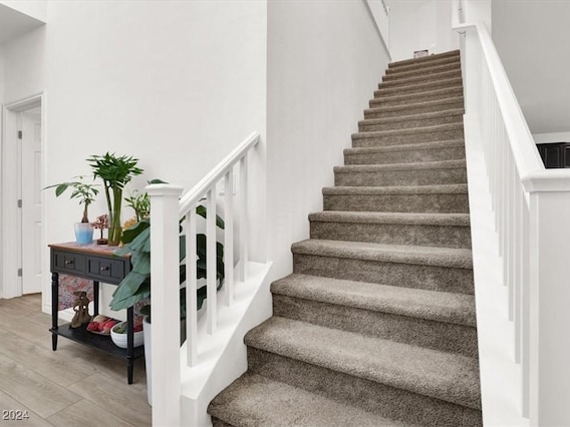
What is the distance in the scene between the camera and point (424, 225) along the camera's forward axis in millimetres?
2053

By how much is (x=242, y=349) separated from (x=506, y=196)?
52.6 inches

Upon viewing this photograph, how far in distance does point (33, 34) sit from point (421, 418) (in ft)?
14.5

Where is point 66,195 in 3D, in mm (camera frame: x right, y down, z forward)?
(-1911, -154, 3068)

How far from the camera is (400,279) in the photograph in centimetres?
186

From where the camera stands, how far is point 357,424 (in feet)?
4.30

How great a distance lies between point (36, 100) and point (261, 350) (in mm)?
3390

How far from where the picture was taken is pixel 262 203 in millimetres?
1919

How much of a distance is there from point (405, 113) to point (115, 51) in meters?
2.66

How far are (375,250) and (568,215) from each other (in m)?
1.24

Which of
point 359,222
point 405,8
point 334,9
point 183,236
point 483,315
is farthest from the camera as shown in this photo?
point 405,8

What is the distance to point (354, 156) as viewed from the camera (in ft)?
9.75

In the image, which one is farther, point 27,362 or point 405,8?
point 405,8

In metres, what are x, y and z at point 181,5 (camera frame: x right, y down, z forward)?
(-0.67, -1.34, 2.24)

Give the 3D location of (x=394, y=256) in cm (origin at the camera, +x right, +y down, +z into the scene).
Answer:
(60, 23, 186)

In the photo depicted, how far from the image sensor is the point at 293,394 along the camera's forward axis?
4.95 ft

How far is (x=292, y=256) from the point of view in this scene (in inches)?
86.0

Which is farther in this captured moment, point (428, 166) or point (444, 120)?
point (444, 120)

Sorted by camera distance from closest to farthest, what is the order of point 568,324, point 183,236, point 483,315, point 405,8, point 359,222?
point 568,324, point 483,315, point 183,236, point 359,222, point 405,8

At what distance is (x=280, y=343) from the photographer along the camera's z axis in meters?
1.62

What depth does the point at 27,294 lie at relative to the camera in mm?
3816

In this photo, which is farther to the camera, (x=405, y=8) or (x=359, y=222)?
(x=405, y=8)

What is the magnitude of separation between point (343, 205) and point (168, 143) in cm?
132
